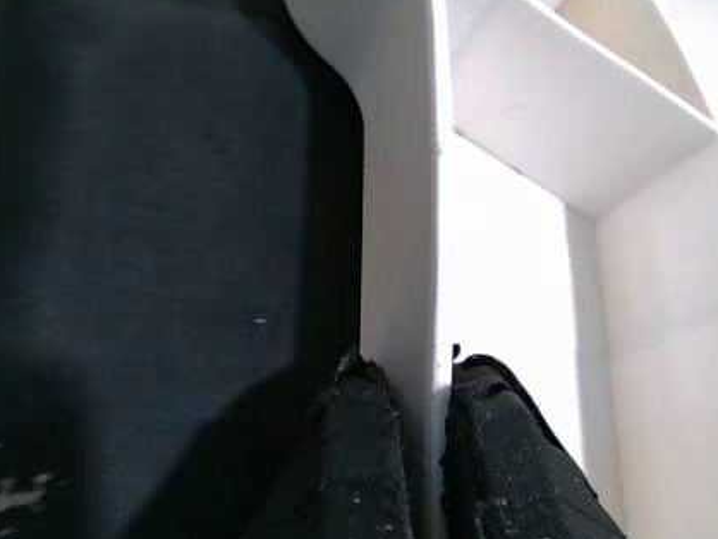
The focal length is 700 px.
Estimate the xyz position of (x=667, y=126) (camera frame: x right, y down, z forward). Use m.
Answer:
(0.068, -0.031, 0.156)

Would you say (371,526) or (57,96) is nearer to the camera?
(371,526)

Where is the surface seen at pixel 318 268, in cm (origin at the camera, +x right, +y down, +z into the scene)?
(-0.7, 0.0, 12.5)

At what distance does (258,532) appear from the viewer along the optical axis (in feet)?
0.215

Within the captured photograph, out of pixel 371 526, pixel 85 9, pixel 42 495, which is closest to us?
pixel 371 526

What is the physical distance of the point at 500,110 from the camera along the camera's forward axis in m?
0.155

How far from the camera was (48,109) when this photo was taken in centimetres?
11.8

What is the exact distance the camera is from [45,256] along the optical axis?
10.6cm

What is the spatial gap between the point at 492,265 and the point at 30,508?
0.339 ft

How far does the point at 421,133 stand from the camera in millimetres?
99

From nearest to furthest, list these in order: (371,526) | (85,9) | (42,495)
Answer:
(371,526)
(42,495)
(85,9)

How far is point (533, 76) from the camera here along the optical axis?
5.81 inches

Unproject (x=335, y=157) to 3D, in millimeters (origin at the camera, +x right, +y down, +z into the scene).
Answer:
(-5, -22, 139)

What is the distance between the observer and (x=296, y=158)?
0.134 meters

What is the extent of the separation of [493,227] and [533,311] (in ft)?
0.069

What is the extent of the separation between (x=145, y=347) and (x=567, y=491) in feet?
0.217

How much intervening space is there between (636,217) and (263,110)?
0.303ft

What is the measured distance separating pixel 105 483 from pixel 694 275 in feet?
0.419

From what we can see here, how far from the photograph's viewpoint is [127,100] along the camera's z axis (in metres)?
0.125

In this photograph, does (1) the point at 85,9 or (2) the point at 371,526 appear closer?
(2) the point at 371,526

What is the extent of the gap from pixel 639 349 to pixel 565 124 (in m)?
0.053

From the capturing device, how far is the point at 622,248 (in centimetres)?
16.8
